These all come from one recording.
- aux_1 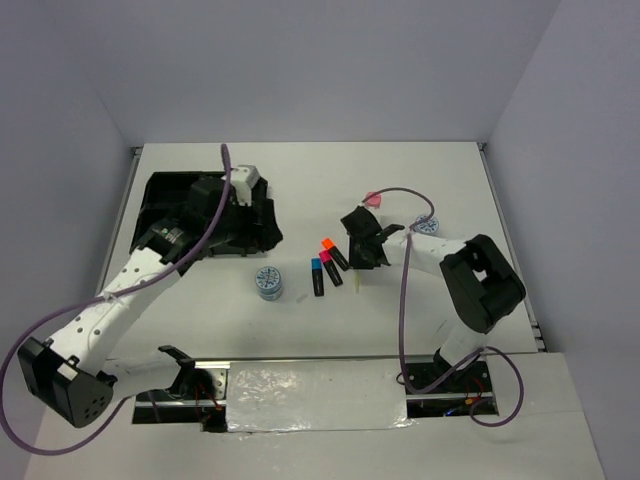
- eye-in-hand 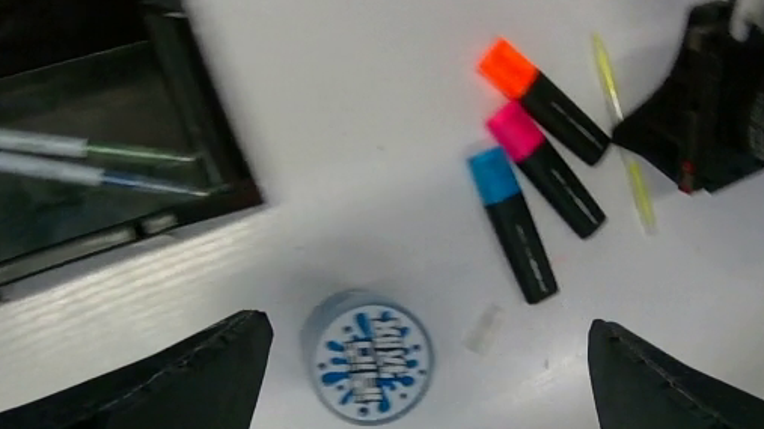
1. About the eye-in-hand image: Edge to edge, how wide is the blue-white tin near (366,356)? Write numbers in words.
Sixty-four millimetres.
